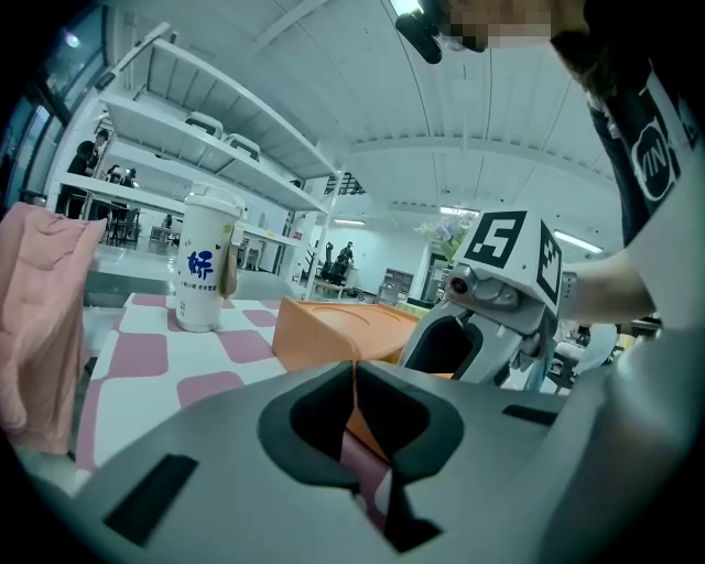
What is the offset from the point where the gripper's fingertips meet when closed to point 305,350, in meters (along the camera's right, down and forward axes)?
(-0.057, 0.019, 0.053)

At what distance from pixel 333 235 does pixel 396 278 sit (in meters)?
2.379

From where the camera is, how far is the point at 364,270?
4.885 meters

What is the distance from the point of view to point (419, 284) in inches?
174.47

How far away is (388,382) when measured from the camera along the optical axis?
0.245ft

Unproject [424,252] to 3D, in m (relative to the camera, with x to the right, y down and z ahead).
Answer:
(1.931, -0.781, 4.267)

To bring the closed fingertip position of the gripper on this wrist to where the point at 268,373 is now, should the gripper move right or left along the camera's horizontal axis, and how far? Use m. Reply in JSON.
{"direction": "left", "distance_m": 0.105}

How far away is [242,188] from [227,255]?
1.671 m

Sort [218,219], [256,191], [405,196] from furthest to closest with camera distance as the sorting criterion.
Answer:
[405,196]
[256,191]
[218,219]

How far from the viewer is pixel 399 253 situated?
4524mm

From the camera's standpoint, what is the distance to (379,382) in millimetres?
80

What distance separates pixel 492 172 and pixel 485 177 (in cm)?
18.1

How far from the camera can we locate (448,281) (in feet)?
0.504

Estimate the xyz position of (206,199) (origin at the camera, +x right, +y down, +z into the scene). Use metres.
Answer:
(-0.175, -0.098, 0.149)

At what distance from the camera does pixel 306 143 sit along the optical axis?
3.713 ft

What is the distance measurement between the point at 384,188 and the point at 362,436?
4.013 meters

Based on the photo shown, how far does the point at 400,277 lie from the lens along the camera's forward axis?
15.248ft

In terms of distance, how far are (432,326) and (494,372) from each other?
3.18 inches

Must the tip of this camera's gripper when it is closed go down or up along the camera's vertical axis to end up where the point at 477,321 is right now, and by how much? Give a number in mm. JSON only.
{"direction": "up", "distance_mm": 19}

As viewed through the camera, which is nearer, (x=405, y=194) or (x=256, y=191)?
(x=256, y=191)

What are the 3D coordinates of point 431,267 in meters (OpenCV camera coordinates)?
(2.269, -0.423, 4.575)

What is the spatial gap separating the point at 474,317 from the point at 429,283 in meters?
4.965

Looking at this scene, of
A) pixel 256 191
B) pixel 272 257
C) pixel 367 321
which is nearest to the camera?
pixel 367 321

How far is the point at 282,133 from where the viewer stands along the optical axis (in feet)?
3.328

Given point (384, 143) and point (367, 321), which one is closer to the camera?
point (367, 321)

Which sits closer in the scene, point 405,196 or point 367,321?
point 367,321

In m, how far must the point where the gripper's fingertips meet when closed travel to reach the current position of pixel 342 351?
0.028
